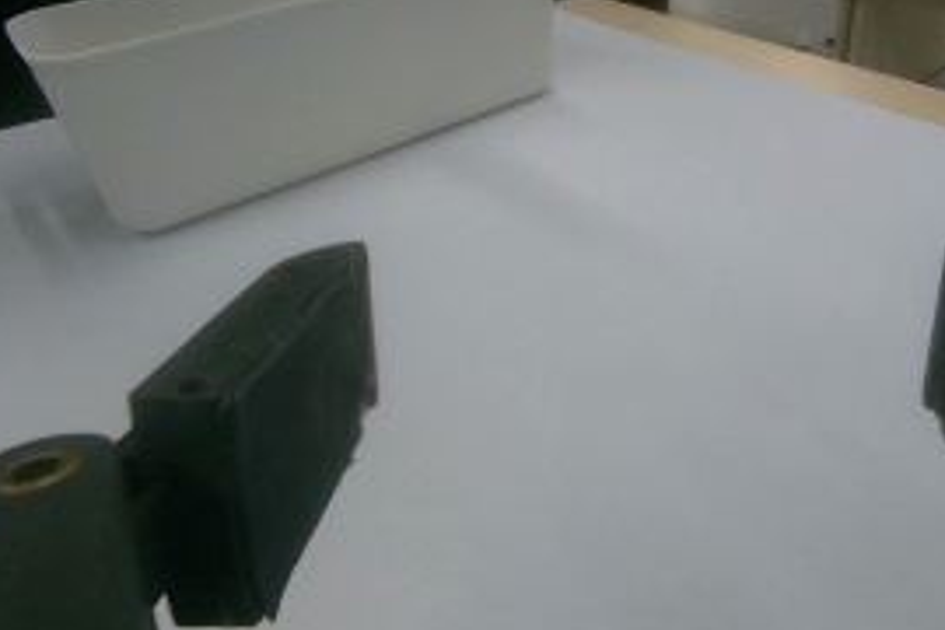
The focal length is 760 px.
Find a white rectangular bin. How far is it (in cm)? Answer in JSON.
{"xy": [236, 78], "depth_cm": 35.8}
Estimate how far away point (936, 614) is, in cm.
19.6
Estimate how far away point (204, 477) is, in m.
0.063
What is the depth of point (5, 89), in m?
0.712
